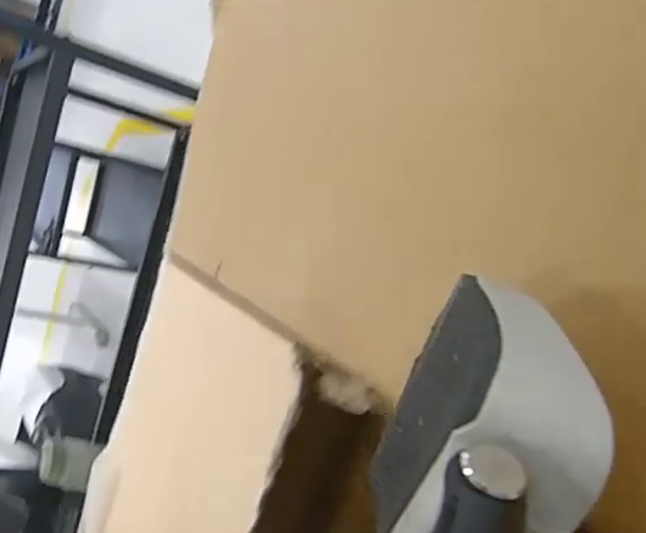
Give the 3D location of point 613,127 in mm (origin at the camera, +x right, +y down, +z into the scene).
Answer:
(54, -26, 125)

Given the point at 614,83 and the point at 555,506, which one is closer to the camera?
the point at 555,506

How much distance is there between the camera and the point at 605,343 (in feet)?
0.406

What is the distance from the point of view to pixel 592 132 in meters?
0.128

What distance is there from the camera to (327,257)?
190 millimetres

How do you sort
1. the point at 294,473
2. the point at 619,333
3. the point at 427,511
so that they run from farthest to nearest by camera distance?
the point at 294,473, the point at 619,333, the point at 427,511

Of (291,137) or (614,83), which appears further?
(291,137)

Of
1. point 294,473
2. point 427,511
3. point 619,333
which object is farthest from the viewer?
point 294,473

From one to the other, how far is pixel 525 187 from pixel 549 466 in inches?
2.71

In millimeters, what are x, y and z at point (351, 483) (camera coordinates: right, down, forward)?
(7, 65, 181)

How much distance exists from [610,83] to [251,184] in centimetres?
13.2

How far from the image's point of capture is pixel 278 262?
0.212 metres

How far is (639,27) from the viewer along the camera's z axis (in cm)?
12.2

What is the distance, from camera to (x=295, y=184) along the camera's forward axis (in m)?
0.206

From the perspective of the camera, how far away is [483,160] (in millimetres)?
147

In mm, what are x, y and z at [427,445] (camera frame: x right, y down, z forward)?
(14, 26, 92)

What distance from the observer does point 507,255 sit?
0.141 m

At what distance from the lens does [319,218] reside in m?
0.194

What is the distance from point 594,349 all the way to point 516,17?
0.073 meters

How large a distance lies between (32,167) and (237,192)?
0.547m

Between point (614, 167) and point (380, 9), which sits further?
point (380, 9)

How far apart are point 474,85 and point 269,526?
0.132 m

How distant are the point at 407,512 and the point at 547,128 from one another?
86mm
